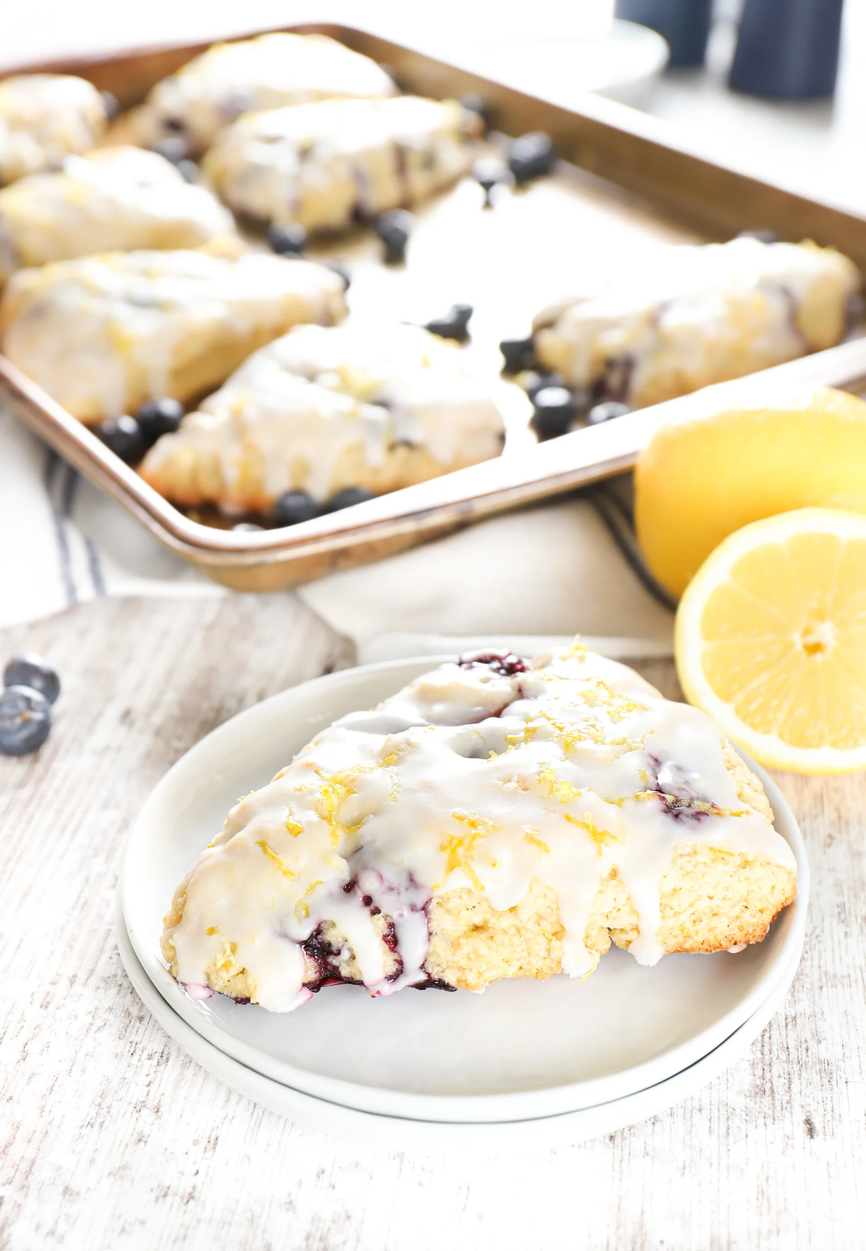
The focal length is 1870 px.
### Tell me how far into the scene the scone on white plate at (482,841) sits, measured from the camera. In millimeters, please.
The depth is 411 mm.

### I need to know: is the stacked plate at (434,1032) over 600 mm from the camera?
No

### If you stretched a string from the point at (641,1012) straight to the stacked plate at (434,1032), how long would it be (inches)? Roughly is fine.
I get 2 in.

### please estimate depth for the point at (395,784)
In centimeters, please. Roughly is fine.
The camera is 42 cm from the point at (395,784).

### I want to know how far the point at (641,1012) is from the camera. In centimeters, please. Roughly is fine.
Roughly 41 cm from the viewpoint.

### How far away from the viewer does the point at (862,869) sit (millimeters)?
Roughly 476 mm.

